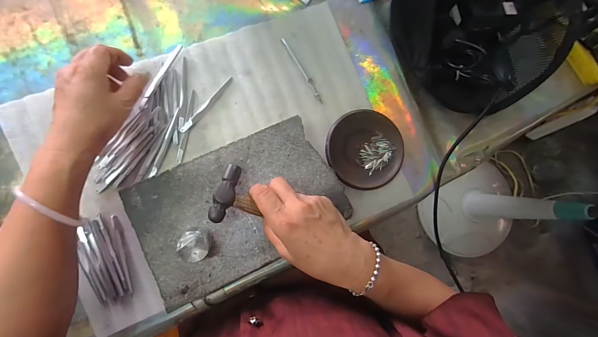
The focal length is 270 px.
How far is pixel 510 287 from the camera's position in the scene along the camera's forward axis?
3.093 ft

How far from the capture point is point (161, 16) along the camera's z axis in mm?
376

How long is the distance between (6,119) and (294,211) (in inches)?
15.25

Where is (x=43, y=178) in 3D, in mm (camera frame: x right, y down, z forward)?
(-233, 9, 245)

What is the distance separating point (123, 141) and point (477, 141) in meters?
0.546

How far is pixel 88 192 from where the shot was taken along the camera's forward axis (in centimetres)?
35.0

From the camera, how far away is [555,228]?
1.020 m

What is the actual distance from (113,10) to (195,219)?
0.311 m

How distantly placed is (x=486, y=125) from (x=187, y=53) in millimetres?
492

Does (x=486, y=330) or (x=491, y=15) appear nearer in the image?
(x=486, y=330)

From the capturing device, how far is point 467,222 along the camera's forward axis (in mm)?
911

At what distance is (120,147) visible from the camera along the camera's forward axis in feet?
1.160

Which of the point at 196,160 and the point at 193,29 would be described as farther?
the point at 193,29

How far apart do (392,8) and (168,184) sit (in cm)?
43.2

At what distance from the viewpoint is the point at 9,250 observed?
0.231 meters

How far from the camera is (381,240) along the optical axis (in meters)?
1.021

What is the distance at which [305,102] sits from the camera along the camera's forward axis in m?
0.399

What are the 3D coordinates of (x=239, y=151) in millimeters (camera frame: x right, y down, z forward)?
(-72, -20, 327)

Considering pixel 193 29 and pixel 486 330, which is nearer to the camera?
pixel 486 330

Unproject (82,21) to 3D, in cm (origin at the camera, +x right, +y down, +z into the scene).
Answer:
(-29.3, -19.9, 36.5)

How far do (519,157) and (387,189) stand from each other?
936 mm

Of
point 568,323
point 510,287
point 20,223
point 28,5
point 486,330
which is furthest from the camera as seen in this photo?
point 510,287

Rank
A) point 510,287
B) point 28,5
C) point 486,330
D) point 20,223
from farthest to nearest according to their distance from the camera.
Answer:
point 510,287, point 28,5, point 486,330, point 20,223
